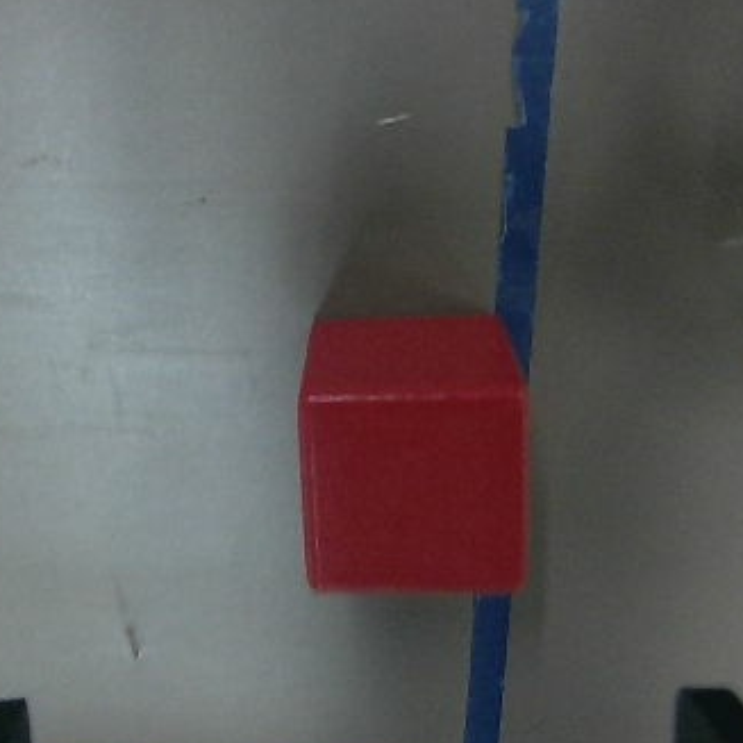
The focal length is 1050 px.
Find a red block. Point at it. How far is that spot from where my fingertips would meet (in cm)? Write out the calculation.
Where the fingertips would meet: pixel (344, 716), depth ≈ 16.0 cm
Red block: pixel (416, 403), depth ≈ 22.0 cm
Ahead = object depth - fingertip depth = 22.0 - 16.0 = 6.0 cm
Right of the fingertips ≈ 2.0 cm
Down from the fingertips ≈ -4.4 cm
Distance = sqrt(ahead^2 + right^2 + down^2) = sqrt(6.0^2 + 2.0^2 + (-4.4)^2) = 7.7 cm
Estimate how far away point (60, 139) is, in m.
0.26
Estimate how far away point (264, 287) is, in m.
0.27
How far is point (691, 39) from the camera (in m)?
0.24
